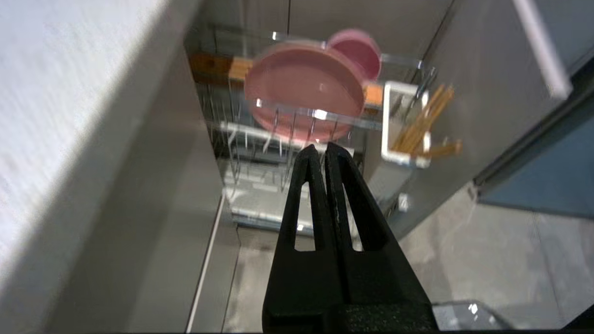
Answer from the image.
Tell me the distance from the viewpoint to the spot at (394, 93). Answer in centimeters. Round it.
Looks like 47 centimeters.
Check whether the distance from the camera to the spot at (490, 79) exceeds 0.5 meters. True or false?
False
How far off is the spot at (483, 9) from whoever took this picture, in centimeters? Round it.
42 centimeters, roughly.
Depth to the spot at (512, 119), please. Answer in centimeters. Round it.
32 centimeters.
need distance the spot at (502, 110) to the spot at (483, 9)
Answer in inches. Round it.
~7 inches
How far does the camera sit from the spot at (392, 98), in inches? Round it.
It's 19 inches away.
